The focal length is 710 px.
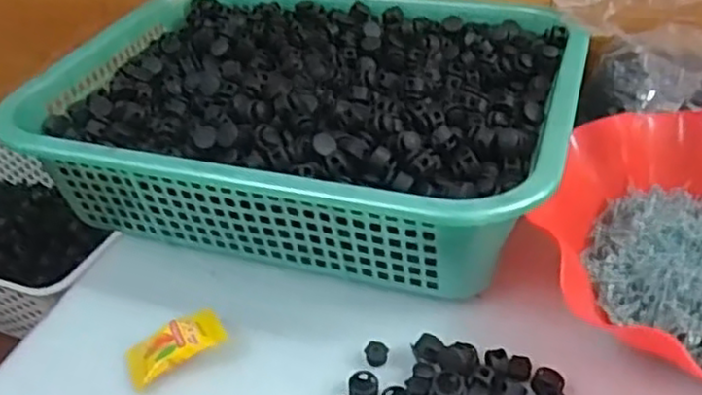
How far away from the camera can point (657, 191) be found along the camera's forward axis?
498mm

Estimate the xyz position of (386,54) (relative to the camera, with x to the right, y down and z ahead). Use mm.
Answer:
(29, -118, 589)

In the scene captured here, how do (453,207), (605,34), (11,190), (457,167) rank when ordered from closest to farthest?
1. (453,207)
2. (457,167)
3. (605,34)
4. (11,190)

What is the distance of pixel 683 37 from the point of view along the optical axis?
48.0cm

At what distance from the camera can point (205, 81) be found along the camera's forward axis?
0.539 m

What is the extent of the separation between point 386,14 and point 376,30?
33 millimetres

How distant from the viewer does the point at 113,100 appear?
21.13 inches

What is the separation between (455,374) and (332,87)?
0.740 ft

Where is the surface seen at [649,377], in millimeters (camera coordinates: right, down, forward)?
(169, 102, 406)

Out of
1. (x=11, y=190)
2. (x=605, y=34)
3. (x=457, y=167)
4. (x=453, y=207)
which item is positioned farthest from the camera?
(x=11, y=190)

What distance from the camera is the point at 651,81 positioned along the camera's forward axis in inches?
18.74

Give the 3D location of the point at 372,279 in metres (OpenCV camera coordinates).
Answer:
(0.014, 0.054, 0.467)

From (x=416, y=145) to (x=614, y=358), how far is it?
6.70 inches

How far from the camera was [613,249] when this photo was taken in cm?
45.7

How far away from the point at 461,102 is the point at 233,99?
15.7 cm

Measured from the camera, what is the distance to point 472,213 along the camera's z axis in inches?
15.10

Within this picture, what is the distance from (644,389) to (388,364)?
14.3cm

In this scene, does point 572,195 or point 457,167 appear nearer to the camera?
point 457,167

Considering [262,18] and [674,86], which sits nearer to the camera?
[674,86]

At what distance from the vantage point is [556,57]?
0.533m

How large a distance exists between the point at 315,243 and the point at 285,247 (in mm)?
24

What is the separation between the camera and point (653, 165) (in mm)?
503

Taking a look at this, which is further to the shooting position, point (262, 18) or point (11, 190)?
point (11, 190)
